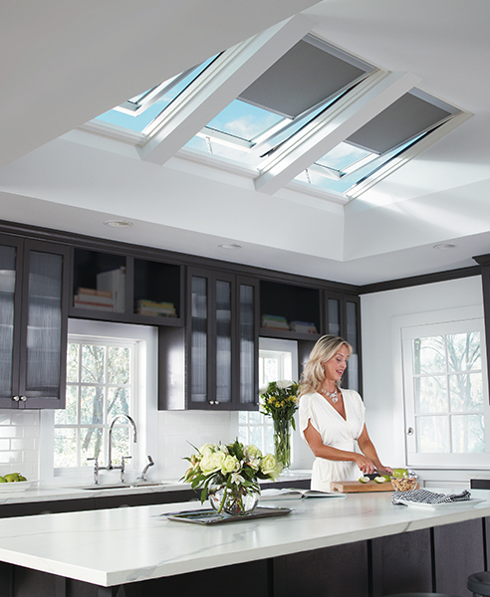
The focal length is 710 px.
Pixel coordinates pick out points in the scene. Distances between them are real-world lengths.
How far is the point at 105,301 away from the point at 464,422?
9.96 ft

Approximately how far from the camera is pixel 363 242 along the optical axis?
546 cm

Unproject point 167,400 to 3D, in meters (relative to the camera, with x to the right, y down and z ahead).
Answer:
(-0.58, 0.76, 5.27)

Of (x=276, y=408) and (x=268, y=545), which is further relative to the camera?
(x=276, y=408)

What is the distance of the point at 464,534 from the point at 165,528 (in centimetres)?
151

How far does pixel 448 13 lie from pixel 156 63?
1466mm

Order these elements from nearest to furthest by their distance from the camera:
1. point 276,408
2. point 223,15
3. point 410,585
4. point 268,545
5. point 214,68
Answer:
point 268,545
point 223,15
point 410,585
point 214,68
point 276,408

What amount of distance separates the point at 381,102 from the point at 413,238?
1.29 meters

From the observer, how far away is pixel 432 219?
16.5ft

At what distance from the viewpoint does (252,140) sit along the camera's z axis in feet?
15.1

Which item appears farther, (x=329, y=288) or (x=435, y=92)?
(x=329, y=288)

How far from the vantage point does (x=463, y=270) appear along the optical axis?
5852mm

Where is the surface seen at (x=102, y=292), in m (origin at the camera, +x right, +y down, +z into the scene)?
(-0.97, -0.04, 4.79)

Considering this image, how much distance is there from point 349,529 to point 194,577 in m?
0.47

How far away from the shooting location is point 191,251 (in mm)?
5223

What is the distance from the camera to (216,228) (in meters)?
4.76

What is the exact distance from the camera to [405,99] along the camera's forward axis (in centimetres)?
436

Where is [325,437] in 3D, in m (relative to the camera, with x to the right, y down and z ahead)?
(0.41, 0.72, 3.64)

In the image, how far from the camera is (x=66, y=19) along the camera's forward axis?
2.13 m

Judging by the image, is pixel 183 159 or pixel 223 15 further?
pixel 183 159

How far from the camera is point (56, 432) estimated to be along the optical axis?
4.81 meters

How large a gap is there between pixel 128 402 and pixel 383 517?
3.21 m

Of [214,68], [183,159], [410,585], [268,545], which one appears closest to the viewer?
[268,545]
